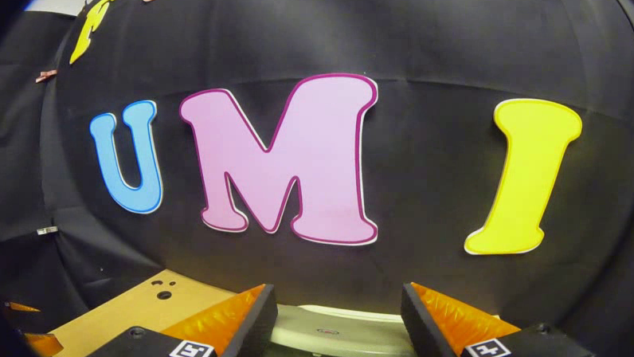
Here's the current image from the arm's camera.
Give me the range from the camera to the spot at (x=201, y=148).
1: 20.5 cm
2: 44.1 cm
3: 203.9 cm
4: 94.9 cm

2

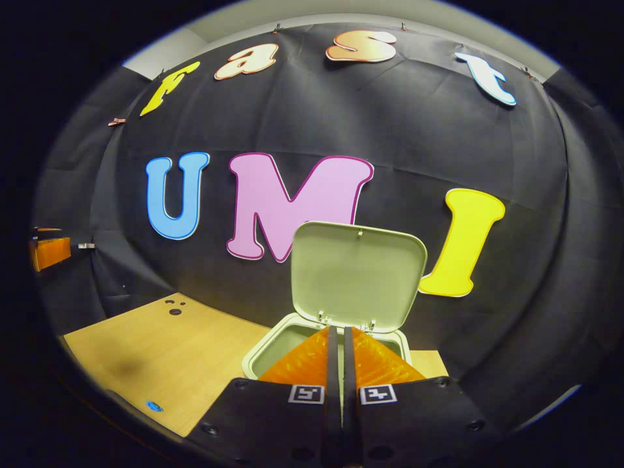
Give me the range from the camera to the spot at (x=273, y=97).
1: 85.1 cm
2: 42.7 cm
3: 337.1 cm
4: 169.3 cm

2

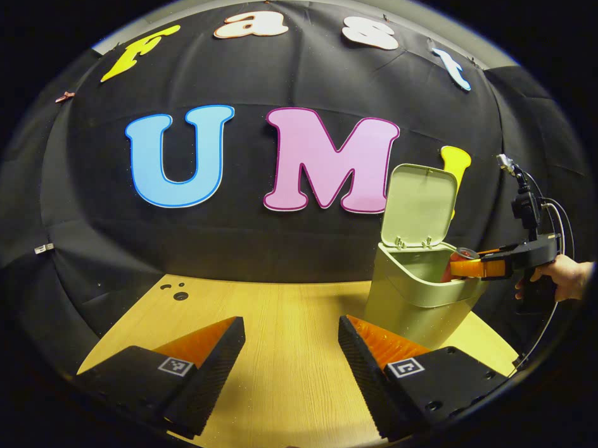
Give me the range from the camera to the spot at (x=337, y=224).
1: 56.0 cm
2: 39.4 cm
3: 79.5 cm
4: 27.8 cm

1

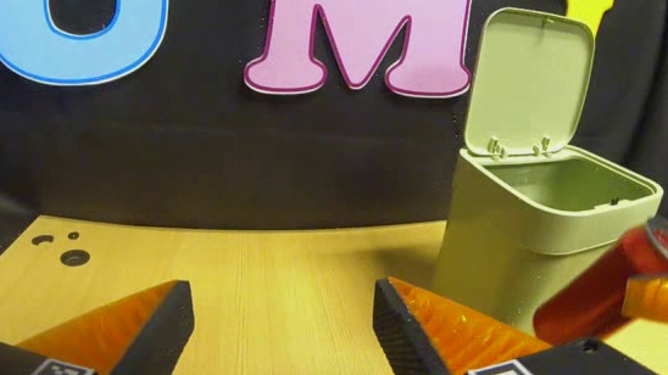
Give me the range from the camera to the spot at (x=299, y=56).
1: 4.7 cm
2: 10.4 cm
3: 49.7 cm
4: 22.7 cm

3

